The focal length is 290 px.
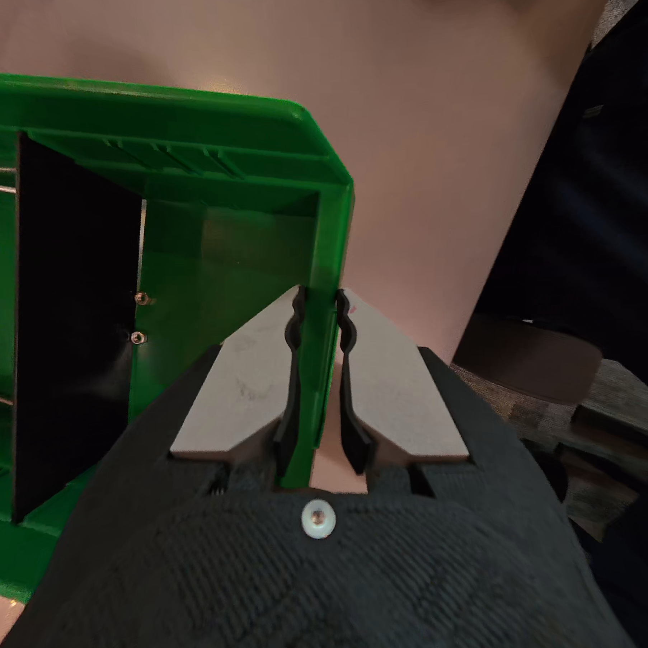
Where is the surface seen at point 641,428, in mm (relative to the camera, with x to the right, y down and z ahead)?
(1437, 472, 1339)

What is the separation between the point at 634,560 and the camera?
29.9cm

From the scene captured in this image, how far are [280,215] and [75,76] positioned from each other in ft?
0.666

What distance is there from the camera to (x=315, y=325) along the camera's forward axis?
0.150 m

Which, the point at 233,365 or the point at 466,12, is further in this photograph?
the point at 466,12

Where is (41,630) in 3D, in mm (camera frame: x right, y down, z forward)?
(-40, 44, 42)

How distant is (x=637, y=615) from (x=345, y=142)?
52.6 cm

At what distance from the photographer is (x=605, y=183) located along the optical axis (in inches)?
11.46

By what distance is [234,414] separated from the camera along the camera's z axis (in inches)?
2.86

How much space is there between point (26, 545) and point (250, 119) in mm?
229

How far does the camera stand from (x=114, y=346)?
203 millimetres

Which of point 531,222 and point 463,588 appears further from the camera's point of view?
point 531,222

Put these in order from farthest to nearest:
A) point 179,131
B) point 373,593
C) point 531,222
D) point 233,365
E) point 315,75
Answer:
1. point 531,222
2. point 315,75
3. point 179,131
4. point 233,365
5. point 373,593

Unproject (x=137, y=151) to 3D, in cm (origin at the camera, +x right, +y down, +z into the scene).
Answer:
(-8.9, -8.3, 13.5)

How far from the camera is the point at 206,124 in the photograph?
10.5 cm

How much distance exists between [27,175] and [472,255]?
326 millimetres

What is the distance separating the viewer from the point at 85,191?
0.525 feet

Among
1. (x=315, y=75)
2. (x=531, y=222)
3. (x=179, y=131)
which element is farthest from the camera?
(x=531, y=222)

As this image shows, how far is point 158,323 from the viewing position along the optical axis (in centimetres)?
21.6

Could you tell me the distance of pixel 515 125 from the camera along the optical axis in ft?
0.893

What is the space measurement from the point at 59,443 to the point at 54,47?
286 millimetres

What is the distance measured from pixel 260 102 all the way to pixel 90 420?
8.66 inches

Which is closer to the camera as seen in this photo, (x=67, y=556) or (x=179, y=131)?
(x=67, y=556)
